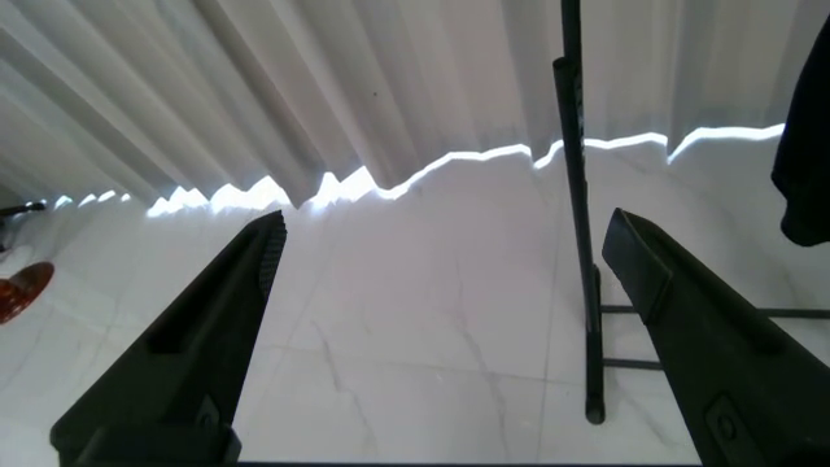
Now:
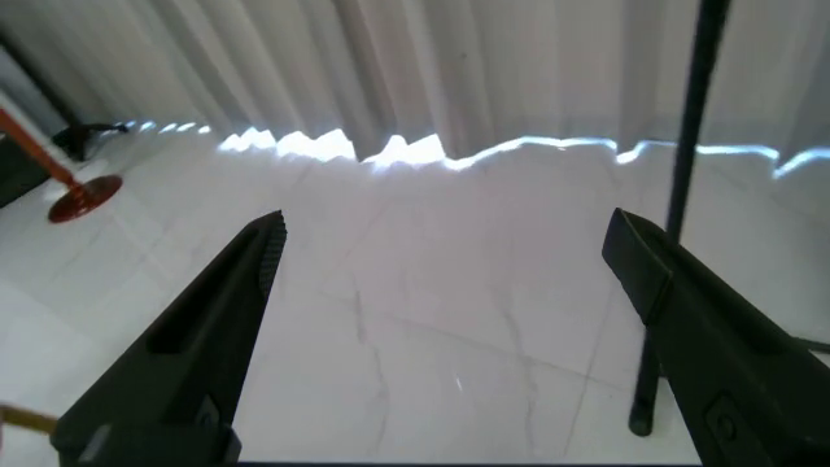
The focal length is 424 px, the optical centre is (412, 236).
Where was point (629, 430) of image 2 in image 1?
[587, 420]
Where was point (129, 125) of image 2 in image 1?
[43, 202]
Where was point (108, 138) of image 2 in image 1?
[21, 220]
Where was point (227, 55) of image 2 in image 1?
[137, 127]
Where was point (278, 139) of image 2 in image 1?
[209, 196]
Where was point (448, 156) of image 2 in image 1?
[380, 187]
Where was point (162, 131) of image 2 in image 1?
[81, 205]
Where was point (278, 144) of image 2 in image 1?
[210, 201]
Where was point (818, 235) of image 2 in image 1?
[707, 208]
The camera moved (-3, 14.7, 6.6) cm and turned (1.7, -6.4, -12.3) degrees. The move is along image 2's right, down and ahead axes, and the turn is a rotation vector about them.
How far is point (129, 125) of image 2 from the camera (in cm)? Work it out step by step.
Same point in image 1: (43, 202)
Lens distortion: small
Corrected for the turn = (43, 202) rotated by (-1.7, 6.4, 12.3) degrees = (133, 151)
Parallax in y = 151 - 125 = 26 px
Pixels from centre = 151 - 236 = -85 px
Depth = (focal length * move down - pixels from centre * move ahead) / parallax = (424 * 14.7 - (-85) * 6.6) / 26 = (6232.8 - (-561)) / 26 = 6793.8 / 26 = 261.3 cm
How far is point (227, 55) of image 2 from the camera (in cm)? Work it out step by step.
Same point in image 1: (137, 127)
Lens distortion: small
Corrected for the turn = (137, 127) rotated by (-1.7, 6.4, 12.3) degrees = (227, 99)
Parallax in y = 99 - 55 = 44 px
Pixels from centre = 99 - 236 = -137 px
Depth = (focal length * move down - pixels from centre * move ahead) / parallax = (424 * 14.7 - (-137) * 6.6) / 44 = (6232.8 - (-904.2)) / 44 = 7137 / 44 = 162.2 cm
